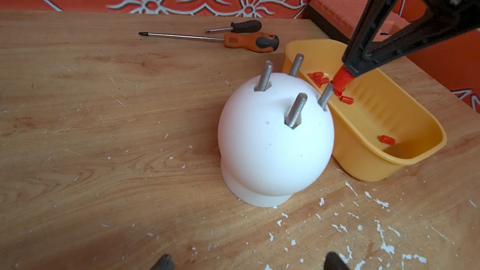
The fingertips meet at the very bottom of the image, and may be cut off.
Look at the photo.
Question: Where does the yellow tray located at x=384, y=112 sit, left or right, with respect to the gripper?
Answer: right

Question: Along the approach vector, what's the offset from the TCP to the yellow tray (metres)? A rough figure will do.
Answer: about 0.30 meters

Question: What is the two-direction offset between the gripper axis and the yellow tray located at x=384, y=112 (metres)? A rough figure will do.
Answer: 0.23 meters right and 0.05 meters down

